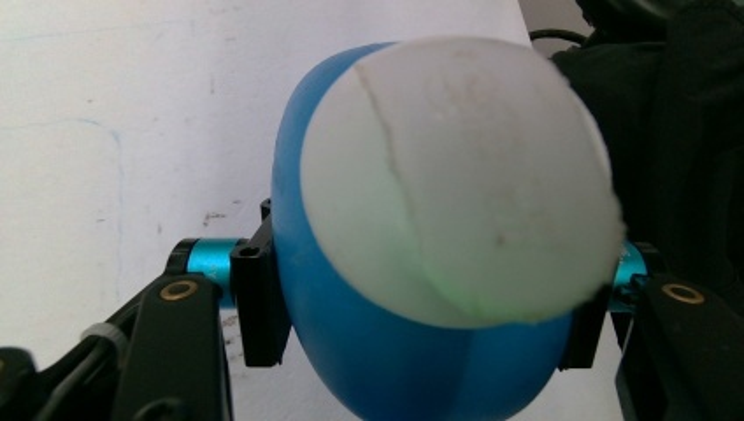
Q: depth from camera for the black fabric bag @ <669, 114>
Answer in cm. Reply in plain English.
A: Close to 27.9cm.
